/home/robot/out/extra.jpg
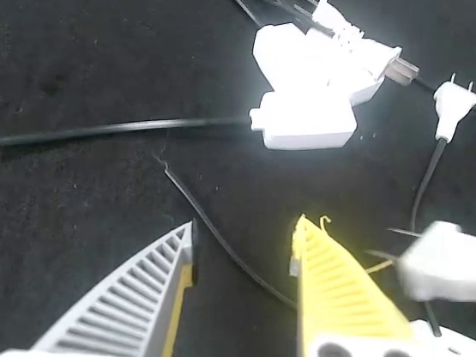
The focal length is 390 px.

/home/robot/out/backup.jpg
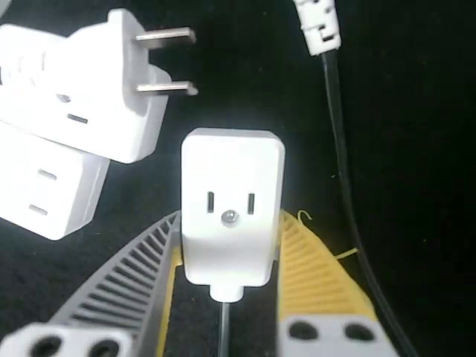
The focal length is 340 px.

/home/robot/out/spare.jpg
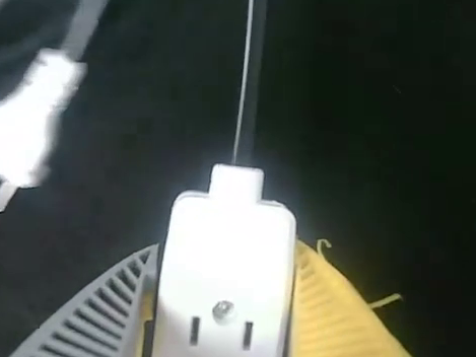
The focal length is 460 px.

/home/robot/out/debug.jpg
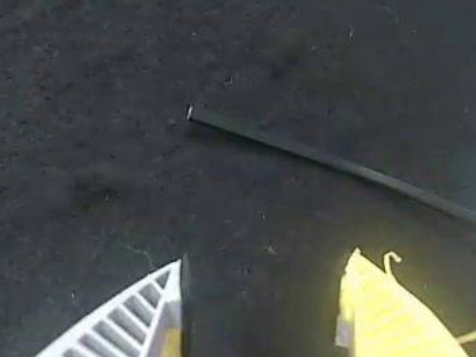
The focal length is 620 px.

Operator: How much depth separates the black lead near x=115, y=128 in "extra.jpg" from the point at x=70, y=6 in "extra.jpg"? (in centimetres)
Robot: around 3.7 cm
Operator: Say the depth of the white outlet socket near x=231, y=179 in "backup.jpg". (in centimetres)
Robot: around 10.9 cm
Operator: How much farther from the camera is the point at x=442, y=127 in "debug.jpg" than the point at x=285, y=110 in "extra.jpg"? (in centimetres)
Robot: 3.3 cm
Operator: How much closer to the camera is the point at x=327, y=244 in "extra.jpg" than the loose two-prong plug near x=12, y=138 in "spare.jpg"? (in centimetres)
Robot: 2.8 cm
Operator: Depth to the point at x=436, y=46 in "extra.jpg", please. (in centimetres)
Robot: around 28.5 cm
